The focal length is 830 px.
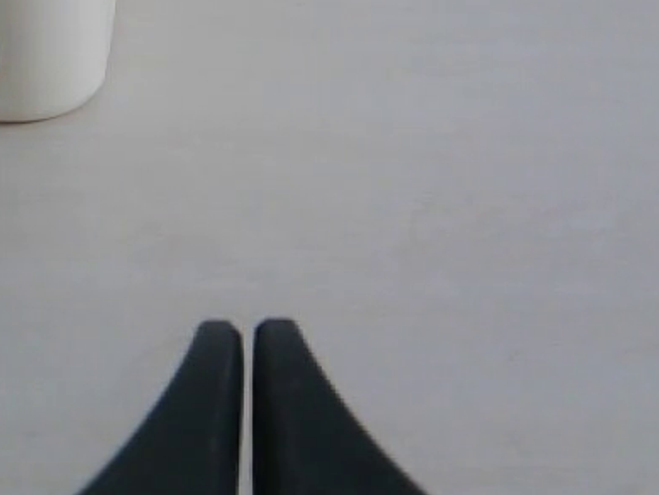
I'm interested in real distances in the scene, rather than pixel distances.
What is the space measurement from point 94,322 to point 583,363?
20.7 cm

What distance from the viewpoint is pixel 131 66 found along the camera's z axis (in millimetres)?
520

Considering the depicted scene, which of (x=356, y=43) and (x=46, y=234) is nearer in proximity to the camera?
(x=46, y=234)

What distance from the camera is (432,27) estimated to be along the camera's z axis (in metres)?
0.60

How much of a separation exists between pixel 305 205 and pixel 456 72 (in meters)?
0.18

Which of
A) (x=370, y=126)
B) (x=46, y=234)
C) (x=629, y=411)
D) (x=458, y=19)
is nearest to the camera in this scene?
(x=629, y=411)

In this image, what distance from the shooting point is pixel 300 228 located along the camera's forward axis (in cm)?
41.6

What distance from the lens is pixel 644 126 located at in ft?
1.70

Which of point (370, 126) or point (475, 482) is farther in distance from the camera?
point (370, 126)

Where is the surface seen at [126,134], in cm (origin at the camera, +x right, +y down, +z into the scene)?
(-11.5, -6.3, 46.3)

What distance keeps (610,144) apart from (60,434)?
0.34m

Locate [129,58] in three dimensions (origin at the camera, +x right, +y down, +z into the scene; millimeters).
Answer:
(-130, -122, 527)

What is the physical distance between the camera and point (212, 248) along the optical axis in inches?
15.67

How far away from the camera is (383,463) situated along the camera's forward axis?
8.4 cm

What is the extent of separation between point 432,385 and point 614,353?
0.08 m

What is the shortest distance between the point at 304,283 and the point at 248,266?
2.8cm

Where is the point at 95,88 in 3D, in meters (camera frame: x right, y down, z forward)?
(-0.139, -0.094, 0.483)

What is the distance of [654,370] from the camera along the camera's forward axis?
370 mm

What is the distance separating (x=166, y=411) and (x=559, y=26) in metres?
0.58

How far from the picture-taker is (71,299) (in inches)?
14.37

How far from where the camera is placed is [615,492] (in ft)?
1.06

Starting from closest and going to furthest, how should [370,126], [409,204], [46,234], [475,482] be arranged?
1. [475,482]
2. [46,234]
3. [409,204]
4. [370,126]

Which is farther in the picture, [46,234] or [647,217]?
[647,217]
